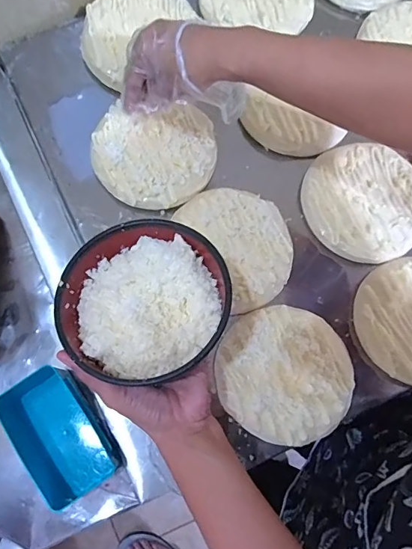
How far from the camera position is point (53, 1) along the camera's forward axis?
1.789 feet

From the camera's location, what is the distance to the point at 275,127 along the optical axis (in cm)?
53.7

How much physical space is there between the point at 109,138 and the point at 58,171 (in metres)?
0.076

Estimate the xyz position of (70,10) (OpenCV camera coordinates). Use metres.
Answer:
(-0.177, -0.338, 0.565)

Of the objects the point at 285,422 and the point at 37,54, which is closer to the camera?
the point at 285,422

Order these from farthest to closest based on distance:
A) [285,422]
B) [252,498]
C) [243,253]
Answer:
1. [243,253]
2. [285,422]
3. [252,498]

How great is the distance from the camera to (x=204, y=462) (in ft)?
1.099

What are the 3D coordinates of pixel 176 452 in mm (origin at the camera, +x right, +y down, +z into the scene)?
(-25, 149, 338)

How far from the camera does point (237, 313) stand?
475mm

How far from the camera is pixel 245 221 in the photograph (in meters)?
0.492

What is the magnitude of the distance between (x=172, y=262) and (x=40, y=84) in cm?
35.8

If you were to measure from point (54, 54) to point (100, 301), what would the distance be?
1.285ft

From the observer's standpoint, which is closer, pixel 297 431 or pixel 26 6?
pixel 297 431

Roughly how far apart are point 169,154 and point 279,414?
317 millimetres

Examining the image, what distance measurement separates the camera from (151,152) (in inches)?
19.89

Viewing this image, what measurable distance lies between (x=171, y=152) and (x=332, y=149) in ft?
0.637

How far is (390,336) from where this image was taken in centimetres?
47.7

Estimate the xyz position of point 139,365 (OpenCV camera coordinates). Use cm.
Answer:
(-5.3, 7.3, 32.6)

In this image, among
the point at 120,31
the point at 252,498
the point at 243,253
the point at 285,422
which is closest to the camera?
the point at 252,498

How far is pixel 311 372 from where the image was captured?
0.456 meters

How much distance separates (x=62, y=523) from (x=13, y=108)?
53.3cm

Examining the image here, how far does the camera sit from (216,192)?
1.653 ft

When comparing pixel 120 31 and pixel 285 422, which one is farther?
pixel 120 31
